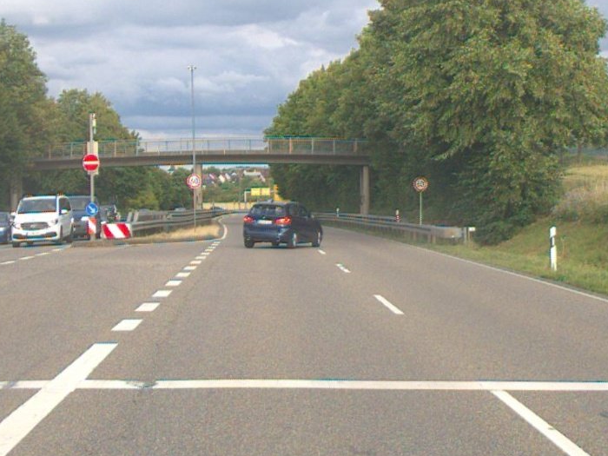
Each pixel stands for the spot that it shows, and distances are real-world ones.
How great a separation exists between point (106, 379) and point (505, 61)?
4227 centimetres

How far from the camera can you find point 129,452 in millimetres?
8633

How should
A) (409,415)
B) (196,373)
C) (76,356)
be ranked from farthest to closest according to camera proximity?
(76,356)
(196,373)
(409,415)

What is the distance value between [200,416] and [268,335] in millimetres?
6076

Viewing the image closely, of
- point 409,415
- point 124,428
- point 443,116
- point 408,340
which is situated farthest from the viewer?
point 443,116

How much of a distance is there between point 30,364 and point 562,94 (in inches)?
1712

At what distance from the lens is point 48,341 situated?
1551 cm

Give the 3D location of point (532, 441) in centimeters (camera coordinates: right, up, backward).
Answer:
(146, -130, -903)

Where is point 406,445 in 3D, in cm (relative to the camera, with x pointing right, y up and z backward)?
(65, -131, -889)

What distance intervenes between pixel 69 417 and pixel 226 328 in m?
7.13

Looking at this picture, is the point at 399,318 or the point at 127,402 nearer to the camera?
the point at 127,402

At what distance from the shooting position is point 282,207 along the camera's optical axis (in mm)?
47583

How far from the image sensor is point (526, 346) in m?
15.1

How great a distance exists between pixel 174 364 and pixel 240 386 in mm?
1810

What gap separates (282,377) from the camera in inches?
482

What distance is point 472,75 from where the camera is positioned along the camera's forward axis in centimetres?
5258

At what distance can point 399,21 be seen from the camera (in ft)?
195

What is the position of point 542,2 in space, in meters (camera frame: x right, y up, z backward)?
(9.86, 8.92, -57.97)

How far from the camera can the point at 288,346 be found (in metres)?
14.8

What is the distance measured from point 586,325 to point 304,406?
8.23 metres

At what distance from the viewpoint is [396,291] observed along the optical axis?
24.7 m

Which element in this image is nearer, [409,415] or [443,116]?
[409,415]

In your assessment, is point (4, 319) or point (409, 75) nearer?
point (4, 319)
